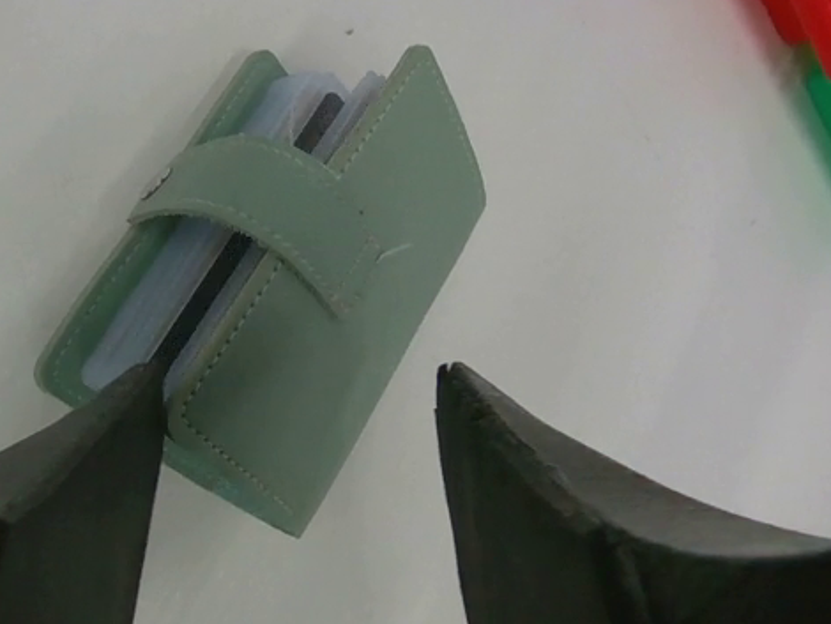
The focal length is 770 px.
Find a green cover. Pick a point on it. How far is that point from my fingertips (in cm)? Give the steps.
Where the fingertips would meet: pixel (297, 377), depth ≈ 15.0 cm
Green cover: pixel (363, 221), depth ≈ 16.3 cm
Ahead = object depth - fingertip depth = 16.3 - 15.0 = 1.3 cm
Right of the fingertips ≈ 1.4 cm
Down from the fingertips ≈ -3.1 cm
Total distance = √(ahead² + right² + down²) = √(1.3² + 1.4² + (-3.1)²) = 3.6 cm
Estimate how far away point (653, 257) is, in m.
0.294
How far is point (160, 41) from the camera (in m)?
0.197
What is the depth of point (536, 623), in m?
0.085
